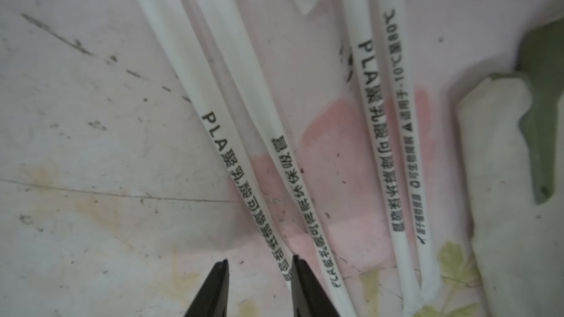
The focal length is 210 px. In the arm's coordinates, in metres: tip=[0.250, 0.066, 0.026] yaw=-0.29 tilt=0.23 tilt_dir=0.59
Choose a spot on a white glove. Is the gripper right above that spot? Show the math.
White glove: pixel (495, 196)
Going straight down, the gripper lands at: (254, 247)
Gap right in the picture ≈ 0.121 m
Gap up in the picture ≈ 0.027 m
Picture right, in the arm's axes = (cos(yaw), sin(yaw)) = (cos(-0.29), sin(-0.29)) = (0.958, -0.286)
Picture up, in the arm's axes = (-sin(yaw), cos(yaw)) = (0.286, 0.958)
Move = gap right × picture right + gap up × picture up = 0.121 × (0.958, -0.286) + 0.027 × (0.286, 0.958) = (0.124, -0.009) m
New position = tip + move = (0.250, 0.066) + (0.124, -0.009) = (0.374, 0.057) m
Distance to move = √(0.124² + (-0.009)²) = 0.124 m
Lined up (within 0.02 m)? 0.124 ≥ 0.02, so no
